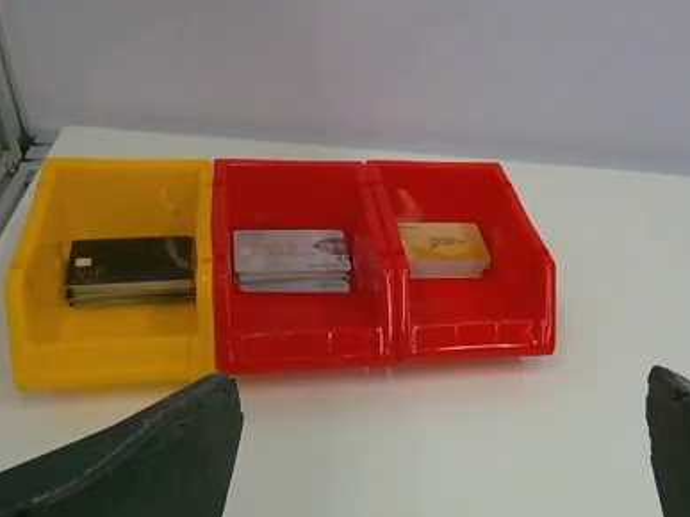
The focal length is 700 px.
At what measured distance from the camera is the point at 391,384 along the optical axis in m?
0.51

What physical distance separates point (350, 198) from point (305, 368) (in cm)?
16.8

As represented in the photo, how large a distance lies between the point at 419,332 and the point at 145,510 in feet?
1.30

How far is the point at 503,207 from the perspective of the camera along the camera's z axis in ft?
1.91

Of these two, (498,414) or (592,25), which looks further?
(592,25)

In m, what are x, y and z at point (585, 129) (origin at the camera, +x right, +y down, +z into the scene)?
(0.270, -0.146, 0.763)

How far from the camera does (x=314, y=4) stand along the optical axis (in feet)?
2.24

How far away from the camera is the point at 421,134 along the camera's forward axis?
2.528 feet

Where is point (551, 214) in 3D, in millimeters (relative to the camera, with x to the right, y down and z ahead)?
(211, -45, 695)

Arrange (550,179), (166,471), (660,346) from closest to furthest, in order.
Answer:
(166,471) → (660,346) → (550,179)

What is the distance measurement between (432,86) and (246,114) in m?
0.20

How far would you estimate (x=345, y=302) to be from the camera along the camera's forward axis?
56.6 cm

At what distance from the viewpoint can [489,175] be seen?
598 mm

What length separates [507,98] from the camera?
0.74 metres

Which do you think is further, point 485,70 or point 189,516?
point 485,70

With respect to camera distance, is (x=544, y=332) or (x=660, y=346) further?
(x=660, y=346)

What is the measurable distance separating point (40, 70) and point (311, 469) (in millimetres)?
504

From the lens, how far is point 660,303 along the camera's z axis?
59.4 centimetres

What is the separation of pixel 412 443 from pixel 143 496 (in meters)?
0.38

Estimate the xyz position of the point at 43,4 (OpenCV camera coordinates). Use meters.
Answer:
(-0.272, -0.231, 0.686)

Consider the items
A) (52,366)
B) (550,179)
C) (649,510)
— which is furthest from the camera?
(550,179)

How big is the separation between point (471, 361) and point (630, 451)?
0.13 metres

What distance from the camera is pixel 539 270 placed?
1.686ft
